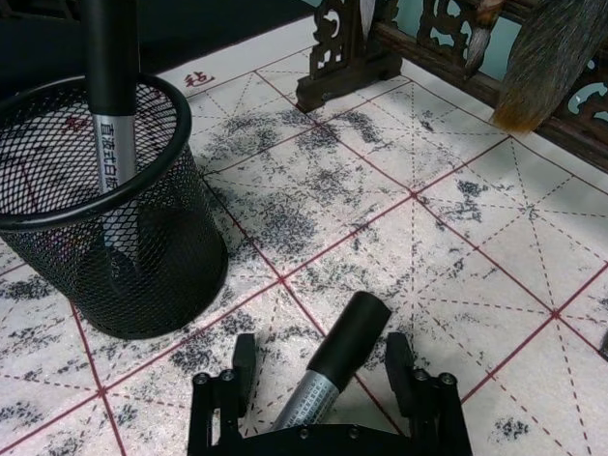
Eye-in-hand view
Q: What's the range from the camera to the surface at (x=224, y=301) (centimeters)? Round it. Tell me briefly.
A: Estimated at 21 cm.
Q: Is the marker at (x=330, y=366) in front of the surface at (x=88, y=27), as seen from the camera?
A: No
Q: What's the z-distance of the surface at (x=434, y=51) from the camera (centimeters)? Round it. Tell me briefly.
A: Roughly 24 cm from the viewpoint.
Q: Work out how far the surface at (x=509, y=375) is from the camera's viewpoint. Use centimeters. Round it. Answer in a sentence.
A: I'd say 18 cm.
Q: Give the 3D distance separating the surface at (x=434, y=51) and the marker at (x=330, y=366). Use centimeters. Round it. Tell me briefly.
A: 20 cm or so.
